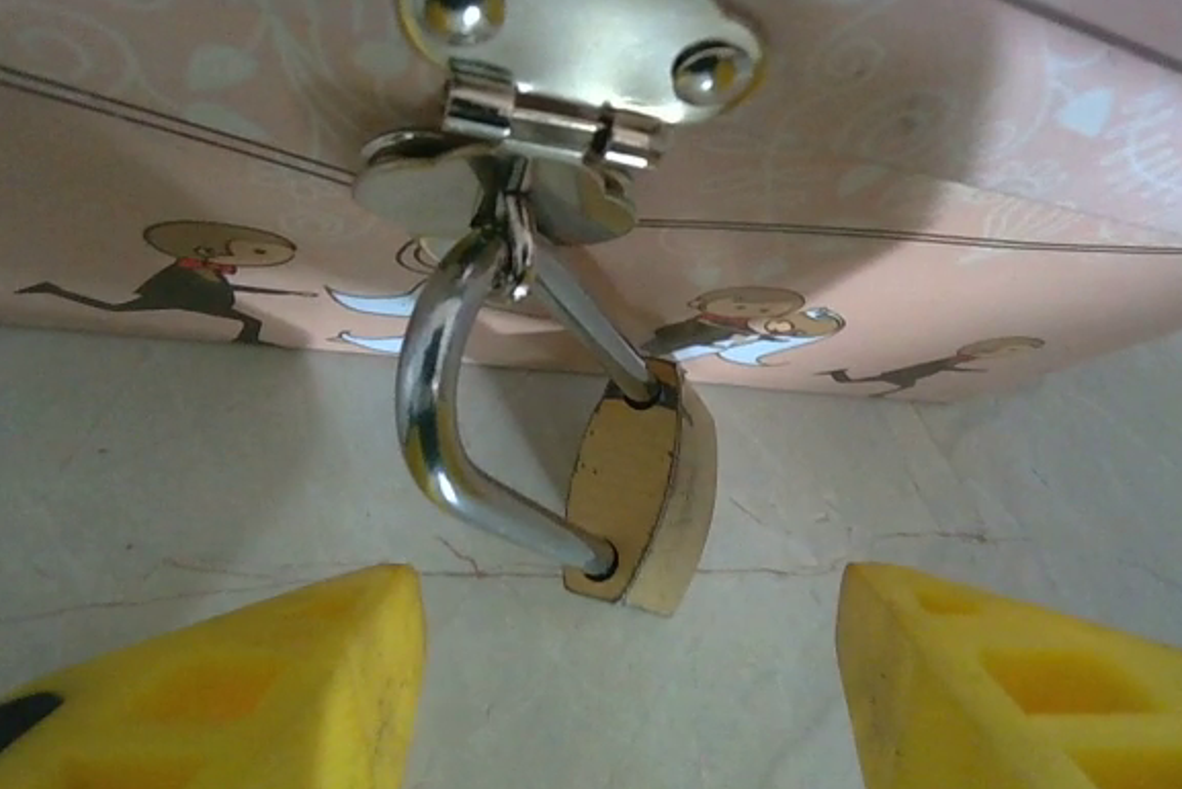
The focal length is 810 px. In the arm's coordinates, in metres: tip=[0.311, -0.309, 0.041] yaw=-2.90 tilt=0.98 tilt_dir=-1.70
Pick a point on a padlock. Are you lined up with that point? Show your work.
Padlock: at (640, 499)
Where the gripper would land if lowered straight down: (602, 614)
Error right in the picture ≈ 0.002 m
Error up in the picture ≈ 0.012 m
Picture right, in the arm's axes = (cos(yaw), sin(yaw)) = (cos(-2.90), sin(-2.90)) = (-0.971, -0.239)
Picture up, in the arm's axes = (-sin(yaw), cos(yaw)) = (0.239, -0.971)
Move = error right * picture right + error up * picture up = 0.002 * (-0.971, -0.239) + 0.012 * (0.239, -0.971) = (0.001, -0.012) m
Target = tip + move = (0.311, -0.309) + (0.001, -0.012) = (0.312, -0.321) m
Distance to move = sqrt(0.001^2 + (-0.012)^2) = 0.012 m
Lined up (within 0.02 m)? 0.012 < 0.02, so yes
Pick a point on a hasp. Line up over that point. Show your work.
Hasp: at (574, 37)
Where the gripper would land if lowered straight down: (602, 614)
Error right in the picture ≈ -0.032 m
Error up in the picture ≈ 0.029 m
Picture right, in the arm's axes = (cos(yaw), sin(yaw)) = (cos(-2.90), sin(-2.90)) = (-0.971, -0.239)
Picture up, in the arm's axes = (-sin(yaw), cos(yaw)) = (0.239, -0.971)
Move = error right * picture right + error up * picture up = -0.032 * (-0.971, -0.239) + 0.029 * (0.239, -0.971) = (0.038, -0.021) m
Target = tip + move = (0.311, -0.309) + (0.038, -0.021) = (0.349, -0.330) m
Distance to move = sqrt(0.038^2 + (-0.021)^2) = 0.043 m
Lined up already (within 0.02 m)? 0.043 >= 0.02, so no
